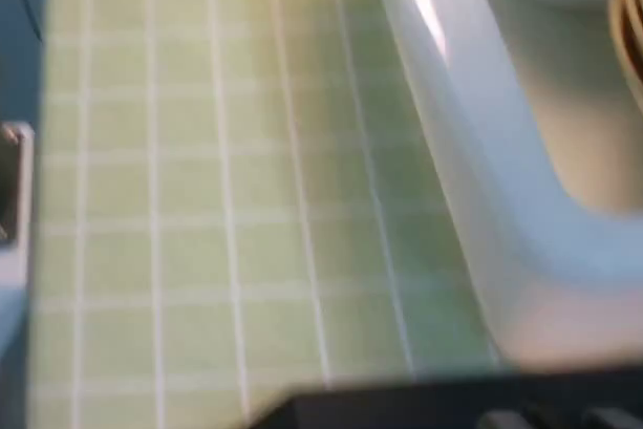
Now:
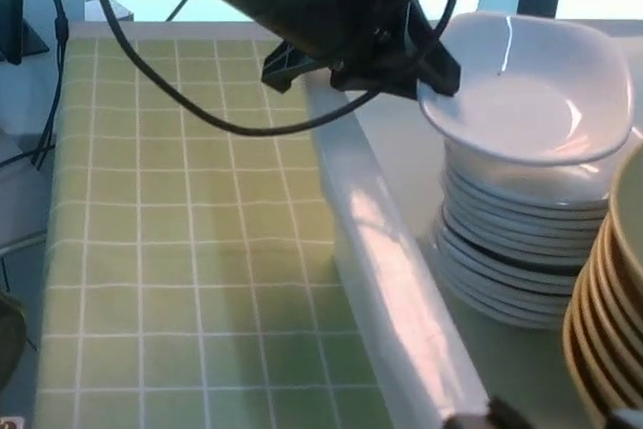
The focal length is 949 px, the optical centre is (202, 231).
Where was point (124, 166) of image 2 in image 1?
out of view
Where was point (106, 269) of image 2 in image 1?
out of view
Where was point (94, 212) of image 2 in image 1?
out of view
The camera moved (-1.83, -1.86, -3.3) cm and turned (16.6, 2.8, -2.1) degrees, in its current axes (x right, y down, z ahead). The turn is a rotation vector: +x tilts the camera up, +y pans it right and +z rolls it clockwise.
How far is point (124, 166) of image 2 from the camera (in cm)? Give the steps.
In image 1: out of view, so can't triangulate
Depth: about 76.4 cm
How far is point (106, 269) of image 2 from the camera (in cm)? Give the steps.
In image 1: out of view, so can't triangulate
Depth: about 66.1 cm
